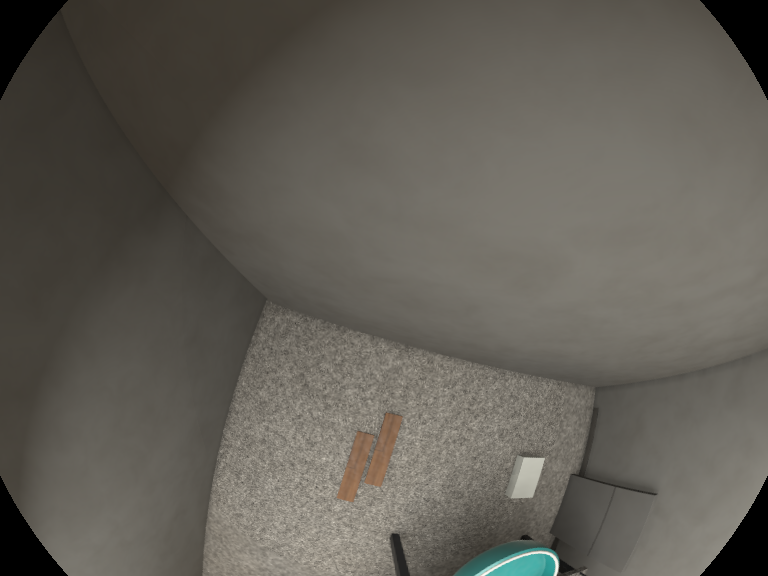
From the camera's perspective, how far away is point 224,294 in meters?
1.27

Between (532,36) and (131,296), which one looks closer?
(532,36)

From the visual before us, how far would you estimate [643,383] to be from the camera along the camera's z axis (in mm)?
1177

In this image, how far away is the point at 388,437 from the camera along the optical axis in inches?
60.49

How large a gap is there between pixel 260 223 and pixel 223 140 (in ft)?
1.07

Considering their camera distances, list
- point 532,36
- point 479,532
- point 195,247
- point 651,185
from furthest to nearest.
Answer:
point 479,532
point 195,247
point 651,185
point 532,36

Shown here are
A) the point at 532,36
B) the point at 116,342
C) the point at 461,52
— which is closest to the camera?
the point at 532,36

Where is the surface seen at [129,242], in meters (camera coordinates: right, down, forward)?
(-0.874, -0.156, 0.566)

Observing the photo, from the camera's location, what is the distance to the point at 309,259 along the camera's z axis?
85.5cm

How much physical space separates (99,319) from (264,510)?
1723 mm

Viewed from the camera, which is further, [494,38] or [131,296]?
[131,296]

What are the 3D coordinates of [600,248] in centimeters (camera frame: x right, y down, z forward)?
(43.3, -7.9, 38.3)

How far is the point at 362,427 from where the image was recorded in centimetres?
156.8

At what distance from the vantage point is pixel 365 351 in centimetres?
176.1

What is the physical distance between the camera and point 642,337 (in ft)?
2.06

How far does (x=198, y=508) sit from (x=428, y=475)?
1763 millimetres

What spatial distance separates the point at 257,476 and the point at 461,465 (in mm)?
1482

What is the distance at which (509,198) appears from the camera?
0.38 meters

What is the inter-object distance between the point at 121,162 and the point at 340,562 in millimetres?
2604

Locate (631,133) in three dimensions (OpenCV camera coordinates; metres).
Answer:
(0.317, -0.198, 0.175)

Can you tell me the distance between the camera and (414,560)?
1163mm

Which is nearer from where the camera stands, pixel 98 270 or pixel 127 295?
pixel 98 270

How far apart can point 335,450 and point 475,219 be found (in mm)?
1692
